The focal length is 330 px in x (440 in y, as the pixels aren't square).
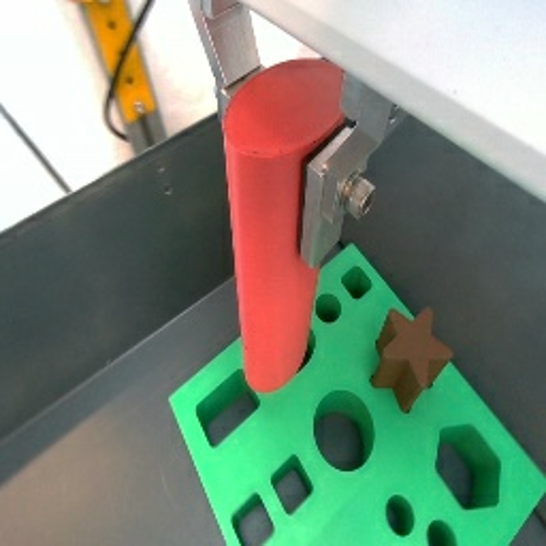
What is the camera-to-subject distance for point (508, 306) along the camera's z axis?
0.307m

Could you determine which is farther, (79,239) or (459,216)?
(459,216)

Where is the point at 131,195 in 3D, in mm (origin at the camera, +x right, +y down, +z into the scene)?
(-130, -56, 319)

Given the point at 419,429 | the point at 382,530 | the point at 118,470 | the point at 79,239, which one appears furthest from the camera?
the point at 118,470

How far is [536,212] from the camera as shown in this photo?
293 millimetres

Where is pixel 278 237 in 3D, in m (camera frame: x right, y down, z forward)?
(0.005, -0.011, 0.137)

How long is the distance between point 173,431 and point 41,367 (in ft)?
0.472

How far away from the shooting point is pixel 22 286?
0.298 m

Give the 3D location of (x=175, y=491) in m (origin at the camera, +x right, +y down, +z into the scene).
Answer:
(-0.088, 0.159, 0.319)

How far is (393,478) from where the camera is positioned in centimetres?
27.0

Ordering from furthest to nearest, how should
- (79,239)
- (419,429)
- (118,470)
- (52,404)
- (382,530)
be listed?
1. (52,404)
2. (118,470)
3. (79,239)
4. (419,429)
5. (382,530)

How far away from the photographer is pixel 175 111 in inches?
16.09

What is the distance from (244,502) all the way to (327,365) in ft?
0.377

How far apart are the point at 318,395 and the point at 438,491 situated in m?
0.109

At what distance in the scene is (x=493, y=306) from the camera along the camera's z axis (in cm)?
31.5

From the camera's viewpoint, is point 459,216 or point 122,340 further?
point 122,340

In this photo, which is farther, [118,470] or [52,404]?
[52,404]

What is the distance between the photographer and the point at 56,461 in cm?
33.6

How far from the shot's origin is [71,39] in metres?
0.316

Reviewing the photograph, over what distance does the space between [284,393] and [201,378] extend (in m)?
0.079

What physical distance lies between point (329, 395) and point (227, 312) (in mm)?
149

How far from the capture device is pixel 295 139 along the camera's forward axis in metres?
0.116

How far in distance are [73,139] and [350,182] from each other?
1.130 feet
